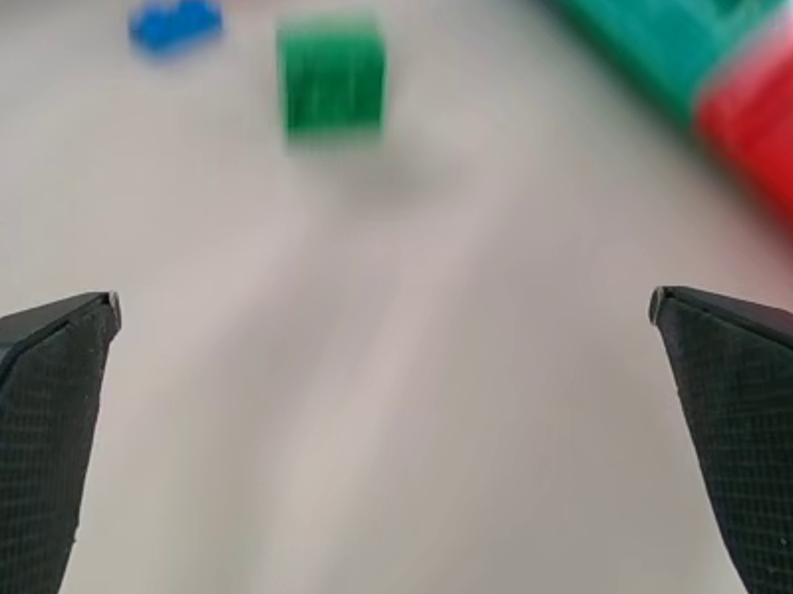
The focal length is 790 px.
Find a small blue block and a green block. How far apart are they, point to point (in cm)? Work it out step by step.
Small blue block: pixel (161, 24), depth ≈ 27.4 cm
Green block: pixel (330, 58), depth ≈ 22.9 cm
Difference in the image plane ≈ 6.5 cm
Depth difference = 27.4 − 22.9 = 4.5 cm
Straight-line distance = √(difference in the image plane² + depth difference²) = √(6.5² + 4.5²) = 7.9 cm
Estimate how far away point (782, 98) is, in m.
0.200
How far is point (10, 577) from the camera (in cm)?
6.8
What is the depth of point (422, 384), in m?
0.179
